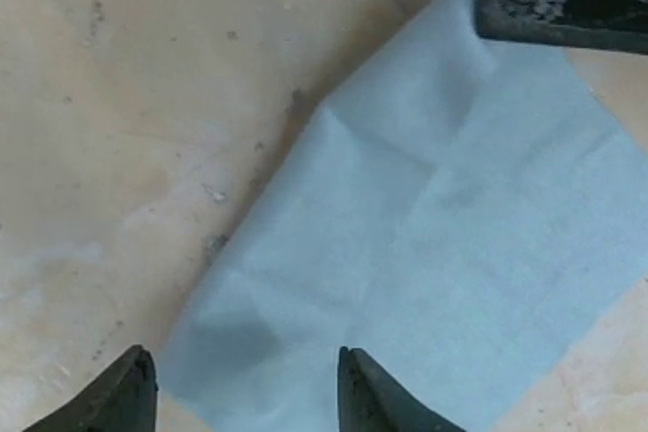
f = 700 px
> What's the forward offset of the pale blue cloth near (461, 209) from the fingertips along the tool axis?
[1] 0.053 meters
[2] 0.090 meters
[1] 0.053 meters
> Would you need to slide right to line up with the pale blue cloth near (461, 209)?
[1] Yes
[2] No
[1] Yes
